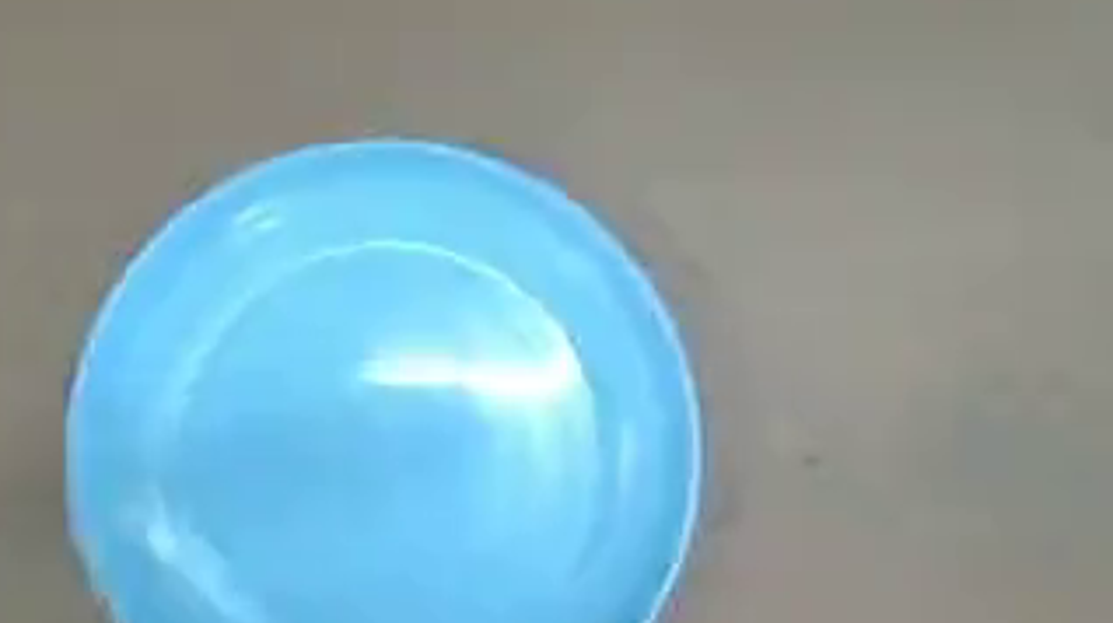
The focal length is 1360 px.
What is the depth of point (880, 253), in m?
0.446
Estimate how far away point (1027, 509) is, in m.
0.457
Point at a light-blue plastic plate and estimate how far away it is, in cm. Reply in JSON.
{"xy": [383, 407], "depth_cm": 43.3}
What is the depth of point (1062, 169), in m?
0.448
